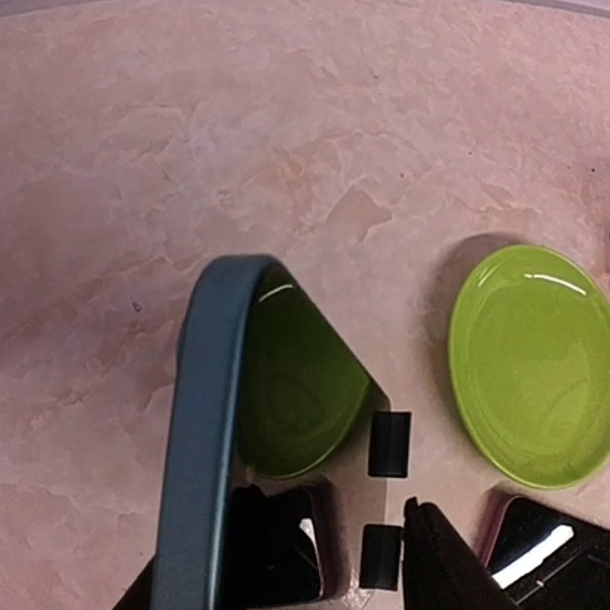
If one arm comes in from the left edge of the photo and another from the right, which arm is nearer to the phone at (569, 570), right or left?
Right
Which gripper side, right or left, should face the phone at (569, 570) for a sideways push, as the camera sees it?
Right
